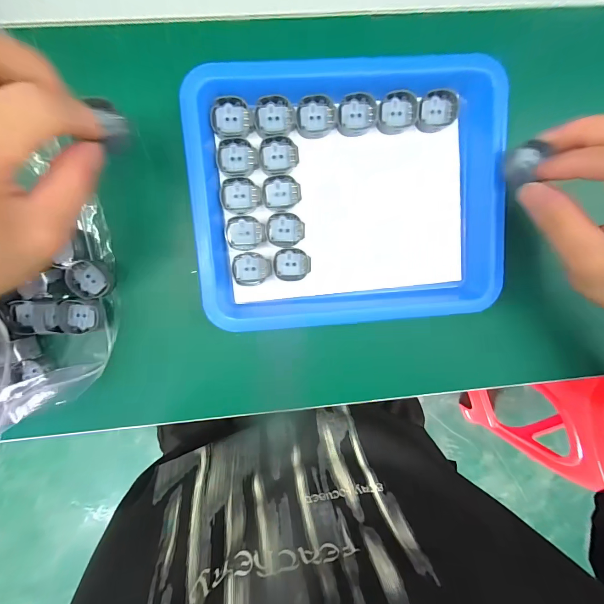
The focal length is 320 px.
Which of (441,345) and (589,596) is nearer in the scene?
(589,596)

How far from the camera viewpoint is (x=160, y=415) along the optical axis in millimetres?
331

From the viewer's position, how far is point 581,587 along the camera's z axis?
0.590 ft

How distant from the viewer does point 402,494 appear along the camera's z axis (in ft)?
0.816

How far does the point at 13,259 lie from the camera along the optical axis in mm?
133

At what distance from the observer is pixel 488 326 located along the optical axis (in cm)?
32.3

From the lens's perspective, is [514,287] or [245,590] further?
[514,287]

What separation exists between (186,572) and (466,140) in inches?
13.85

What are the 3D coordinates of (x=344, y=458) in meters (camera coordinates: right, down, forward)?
(0.036, 0.135, 0.277)

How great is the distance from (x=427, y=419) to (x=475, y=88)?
112.3cm

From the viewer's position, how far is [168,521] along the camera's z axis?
209mm

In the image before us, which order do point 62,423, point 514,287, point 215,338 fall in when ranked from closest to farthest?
point 62,423
point 514,287
point 215,338

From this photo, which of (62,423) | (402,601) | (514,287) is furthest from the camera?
(514,287)

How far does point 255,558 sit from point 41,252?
216mm

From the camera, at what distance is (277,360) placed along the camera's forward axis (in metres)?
0.406

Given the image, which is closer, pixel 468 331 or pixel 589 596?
pixel 589 596

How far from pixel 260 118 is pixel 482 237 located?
183mm

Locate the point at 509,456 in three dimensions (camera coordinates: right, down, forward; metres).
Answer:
(0.695, 0.516, 1.083)

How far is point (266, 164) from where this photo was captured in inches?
8.86

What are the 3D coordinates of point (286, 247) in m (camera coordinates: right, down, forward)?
(-0.012, -0.041, 0.236)

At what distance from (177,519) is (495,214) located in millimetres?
308

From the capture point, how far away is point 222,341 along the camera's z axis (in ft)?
1.281

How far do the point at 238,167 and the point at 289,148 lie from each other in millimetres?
39
